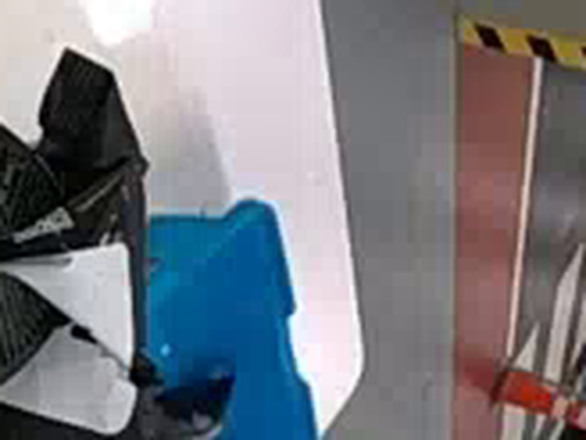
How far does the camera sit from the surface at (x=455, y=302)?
Approximately 3.67 metres
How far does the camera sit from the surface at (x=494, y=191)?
Approximately 3.65 metres
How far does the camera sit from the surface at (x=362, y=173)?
Approximately 2.48 metres
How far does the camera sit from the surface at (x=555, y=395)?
Approximately 4.80 metres
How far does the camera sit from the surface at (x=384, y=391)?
Approximately 3.27 metres
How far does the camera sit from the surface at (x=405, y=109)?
Approximately 2.58 metres
